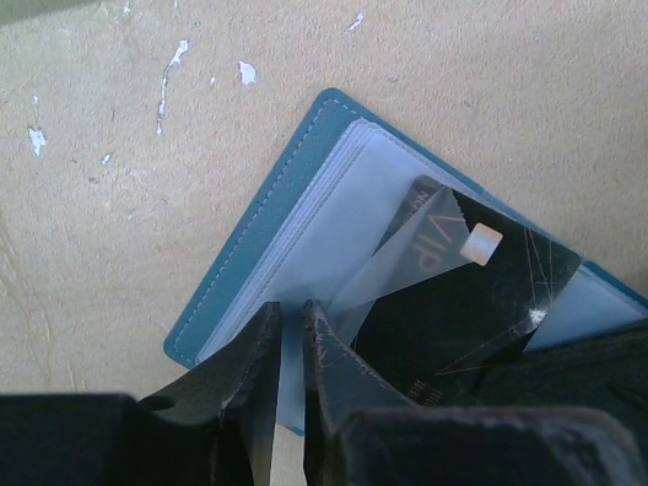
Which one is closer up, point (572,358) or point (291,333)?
point (572,358)
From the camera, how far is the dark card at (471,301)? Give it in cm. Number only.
15.0
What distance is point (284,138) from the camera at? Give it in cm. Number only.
15.1
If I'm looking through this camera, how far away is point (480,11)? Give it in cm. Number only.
14.4
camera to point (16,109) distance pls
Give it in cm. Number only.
14.9
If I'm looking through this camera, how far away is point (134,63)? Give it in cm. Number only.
14.6
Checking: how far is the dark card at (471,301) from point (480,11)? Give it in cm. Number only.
8.9
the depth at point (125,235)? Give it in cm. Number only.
15.7
